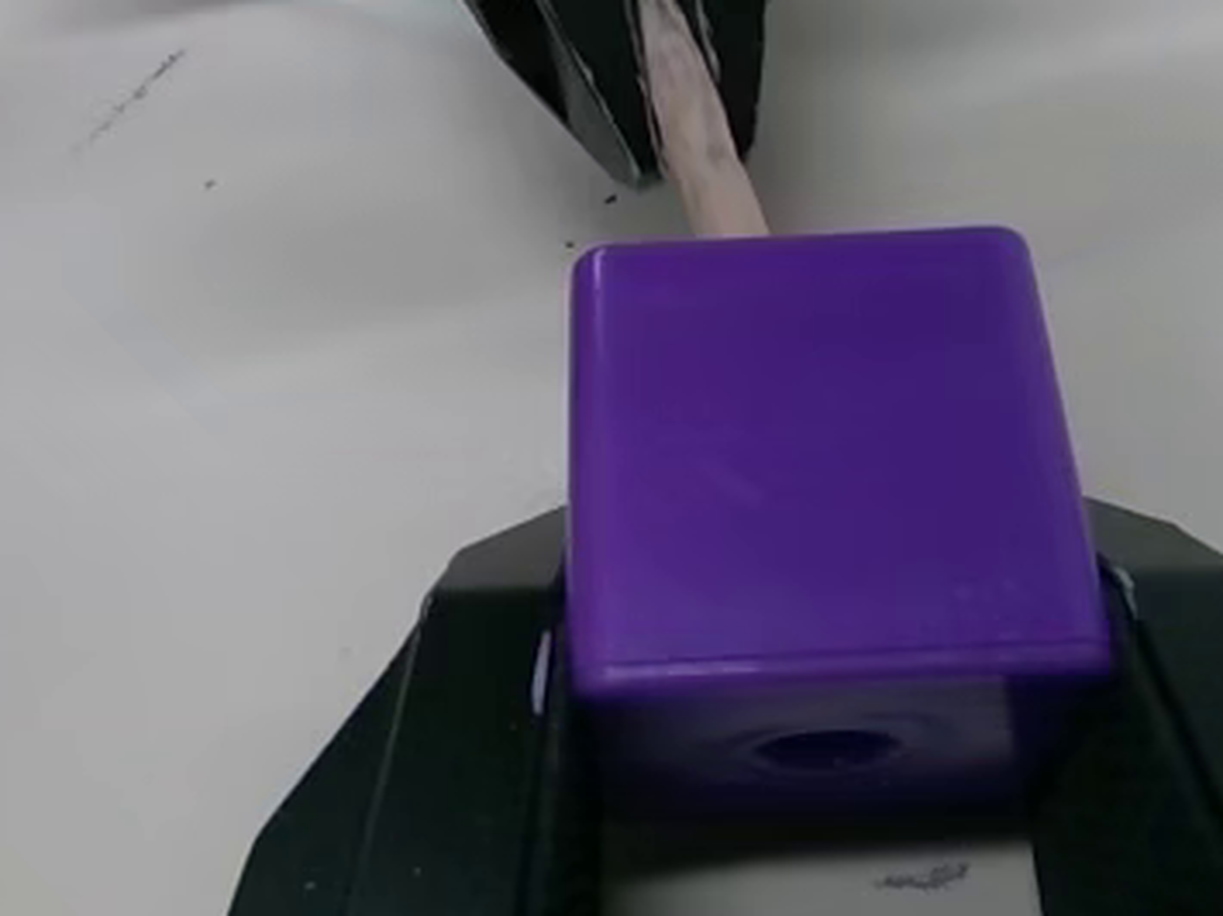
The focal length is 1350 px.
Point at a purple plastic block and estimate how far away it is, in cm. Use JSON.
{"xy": [831, 566], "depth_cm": 7.1}
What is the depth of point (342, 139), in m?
0.137
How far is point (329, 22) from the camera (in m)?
0.150
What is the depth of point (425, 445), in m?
0.112
